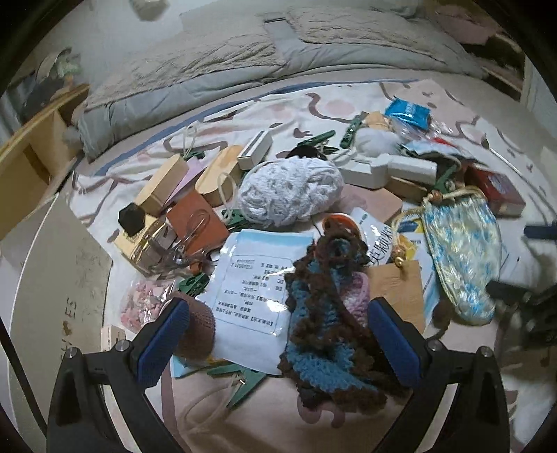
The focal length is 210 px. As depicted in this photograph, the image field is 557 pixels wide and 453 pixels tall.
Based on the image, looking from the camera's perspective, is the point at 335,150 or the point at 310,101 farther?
the point at 310,101

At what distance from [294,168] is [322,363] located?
0.410 ft

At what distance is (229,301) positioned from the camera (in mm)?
137

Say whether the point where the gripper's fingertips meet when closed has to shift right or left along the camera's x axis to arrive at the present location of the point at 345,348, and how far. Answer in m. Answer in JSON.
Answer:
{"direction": "right", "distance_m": 0.035}

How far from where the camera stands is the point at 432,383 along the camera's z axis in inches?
1.69

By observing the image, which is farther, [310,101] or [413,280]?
[310,101]

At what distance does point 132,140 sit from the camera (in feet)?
1.569

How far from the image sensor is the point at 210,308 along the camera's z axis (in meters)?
0.139

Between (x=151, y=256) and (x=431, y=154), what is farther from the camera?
(x=151, y=256)

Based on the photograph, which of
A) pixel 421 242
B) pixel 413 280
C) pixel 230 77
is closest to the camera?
pixel 413 280

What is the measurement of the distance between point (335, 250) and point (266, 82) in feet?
2.134

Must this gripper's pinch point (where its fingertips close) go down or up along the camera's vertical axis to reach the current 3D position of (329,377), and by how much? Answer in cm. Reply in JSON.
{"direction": "down", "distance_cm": 3.3}

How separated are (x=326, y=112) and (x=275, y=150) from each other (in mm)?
132

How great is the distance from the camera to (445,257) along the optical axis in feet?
0.387

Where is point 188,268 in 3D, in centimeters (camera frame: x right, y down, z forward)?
(-7.7, 2.5, 17.4)

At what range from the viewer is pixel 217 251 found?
176 millimetres

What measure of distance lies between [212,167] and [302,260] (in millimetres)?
178

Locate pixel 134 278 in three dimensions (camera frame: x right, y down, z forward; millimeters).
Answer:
(-150, 42, 187)

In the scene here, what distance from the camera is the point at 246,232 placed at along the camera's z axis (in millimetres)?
167

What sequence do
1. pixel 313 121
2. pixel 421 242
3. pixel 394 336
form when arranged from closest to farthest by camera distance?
pixel 394 336
pixel 421 242
pixel 313 121

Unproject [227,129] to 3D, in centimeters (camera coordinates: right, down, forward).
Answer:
(-7.9, -17.6, 30.6)

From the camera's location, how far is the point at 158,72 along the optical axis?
0.438m

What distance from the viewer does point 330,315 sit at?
0.099m

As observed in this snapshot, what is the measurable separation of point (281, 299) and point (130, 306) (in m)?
0.148

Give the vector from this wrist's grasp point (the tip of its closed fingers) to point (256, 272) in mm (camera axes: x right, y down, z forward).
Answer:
(-13, -13, 11)

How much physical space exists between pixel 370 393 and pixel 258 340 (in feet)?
0.238

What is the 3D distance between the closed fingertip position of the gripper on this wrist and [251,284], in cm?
1.8
